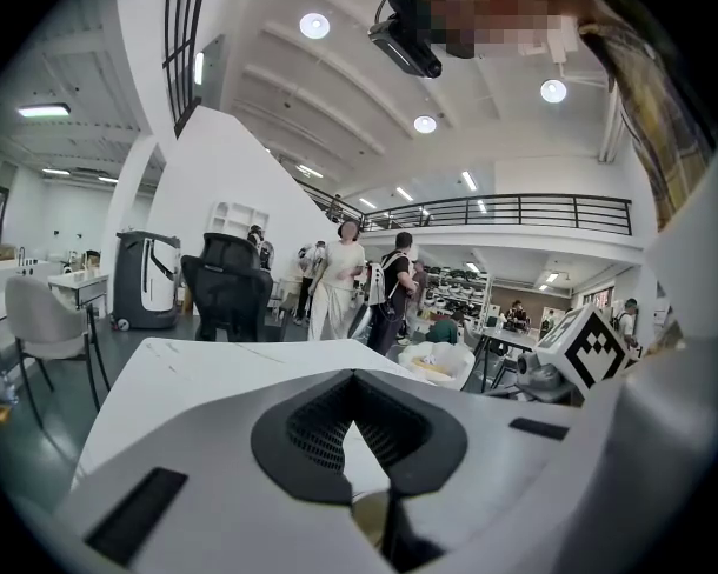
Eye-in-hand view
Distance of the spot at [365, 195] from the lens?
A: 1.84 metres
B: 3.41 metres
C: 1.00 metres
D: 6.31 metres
D: 6.31 metres
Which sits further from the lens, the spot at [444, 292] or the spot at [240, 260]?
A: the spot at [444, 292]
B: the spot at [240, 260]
A: the spot at [444, 292]
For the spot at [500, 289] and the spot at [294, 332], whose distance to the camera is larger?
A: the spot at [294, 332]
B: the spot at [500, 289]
B: the spot at [500, 289]
